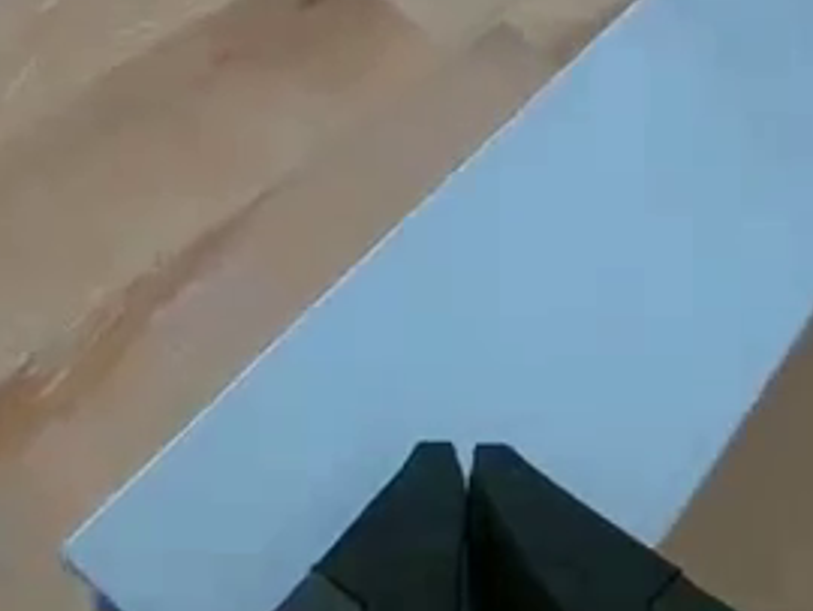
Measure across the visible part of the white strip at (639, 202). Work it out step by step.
Real span ≈ 4.9 cm
Edges: (539, 95), (784, 356)
Span in pixels = sqrt((784 - 539)^2 + (356 - 95)^2) = 358 px
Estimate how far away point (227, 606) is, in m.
0.10
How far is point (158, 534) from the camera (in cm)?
10.1
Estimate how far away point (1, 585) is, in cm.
14.6
